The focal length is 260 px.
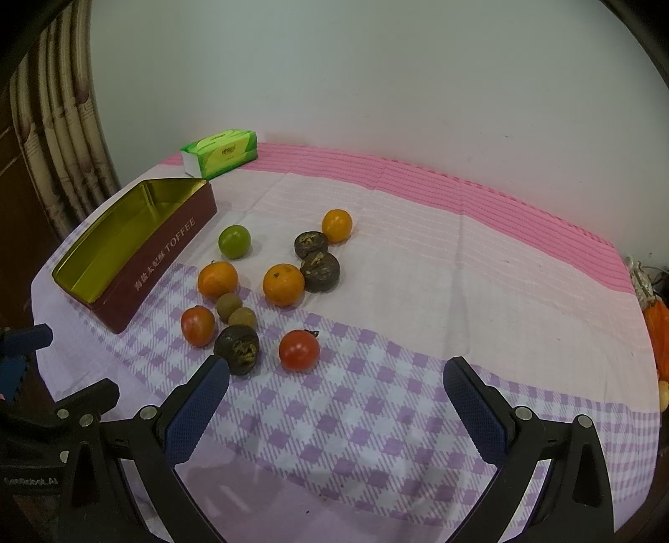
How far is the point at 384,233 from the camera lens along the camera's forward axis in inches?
12.38

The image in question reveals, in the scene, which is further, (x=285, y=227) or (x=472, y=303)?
(x=285, y=227)

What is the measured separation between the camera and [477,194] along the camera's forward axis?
0.41 m

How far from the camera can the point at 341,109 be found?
43.7 centimetres

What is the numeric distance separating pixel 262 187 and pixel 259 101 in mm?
276

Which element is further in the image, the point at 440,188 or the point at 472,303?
the point at 440,188

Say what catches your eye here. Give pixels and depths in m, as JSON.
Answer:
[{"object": "fruits", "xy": [283, 285], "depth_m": 0.220}]

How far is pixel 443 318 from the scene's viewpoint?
9.22 inches

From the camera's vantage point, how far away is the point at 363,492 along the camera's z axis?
135 mm

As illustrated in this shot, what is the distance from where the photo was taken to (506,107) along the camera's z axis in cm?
30.8

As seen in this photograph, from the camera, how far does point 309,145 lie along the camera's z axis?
0.52m

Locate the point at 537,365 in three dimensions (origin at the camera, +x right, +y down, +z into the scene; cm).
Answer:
(20.7, 8.5, 19.6)

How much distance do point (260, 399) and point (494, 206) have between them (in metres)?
0.47

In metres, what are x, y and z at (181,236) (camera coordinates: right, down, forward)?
(-0.193, -0.059, 0.279)

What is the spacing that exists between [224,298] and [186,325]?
0.04 meters

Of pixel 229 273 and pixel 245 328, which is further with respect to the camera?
pixel 229 273

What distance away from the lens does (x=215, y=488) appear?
12.8 centimetres

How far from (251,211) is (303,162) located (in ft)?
0.62
